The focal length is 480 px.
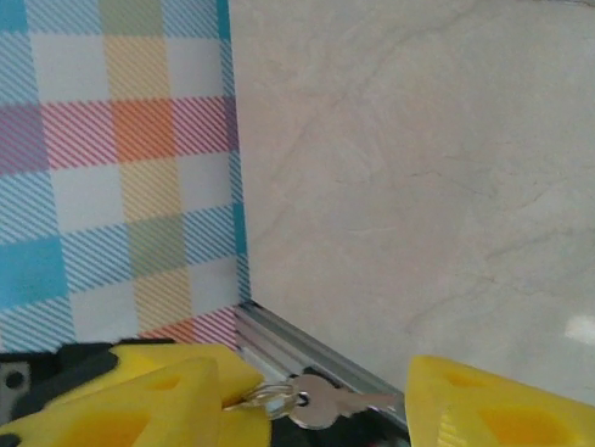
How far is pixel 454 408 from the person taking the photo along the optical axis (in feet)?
0.227

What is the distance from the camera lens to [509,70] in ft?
1.105

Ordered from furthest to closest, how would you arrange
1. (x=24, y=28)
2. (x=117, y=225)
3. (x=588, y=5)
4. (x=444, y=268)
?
(x=117, y=225) → (x=24, y=28) → (x=444, y=268) → (x=588, y=5)

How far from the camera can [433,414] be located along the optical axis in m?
0.074

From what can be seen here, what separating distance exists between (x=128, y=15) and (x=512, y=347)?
0.627 m

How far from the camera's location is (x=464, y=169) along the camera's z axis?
15.18 inches

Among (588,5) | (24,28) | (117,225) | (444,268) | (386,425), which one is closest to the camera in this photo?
(588,5)

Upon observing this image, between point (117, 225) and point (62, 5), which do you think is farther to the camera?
point (117, 225)

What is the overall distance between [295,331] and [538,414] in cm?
61.5

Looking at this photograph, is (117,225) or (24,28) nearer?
(24,28)

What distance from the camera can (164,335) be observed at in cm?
76.7

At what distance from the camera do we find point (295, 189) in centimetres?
60.2

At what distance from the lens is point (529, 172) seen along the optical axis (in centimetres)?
34.0

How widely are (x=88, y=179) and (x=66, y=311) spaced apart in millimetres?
187

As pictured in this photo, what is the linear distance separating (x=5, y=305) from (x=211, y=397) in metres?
0.662

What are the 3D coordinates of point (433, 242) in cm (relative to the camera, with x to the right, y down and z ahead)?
(12.2, 1.7, 42.8)

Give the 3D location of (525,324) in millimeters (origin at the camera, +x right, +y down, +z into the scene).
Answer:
(175, 77, 367)

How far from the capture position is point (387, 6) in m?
0.420

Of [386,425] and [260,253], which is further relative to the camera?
[260,253]

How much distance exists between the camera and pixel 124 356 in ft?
0.429

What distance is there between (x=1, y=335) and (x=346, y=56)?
1.851 feet

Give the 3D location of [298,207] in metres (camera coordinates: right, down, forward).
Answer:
(0.002, -0.020, 0.604)

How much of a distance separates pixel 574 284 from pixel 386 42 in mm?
256
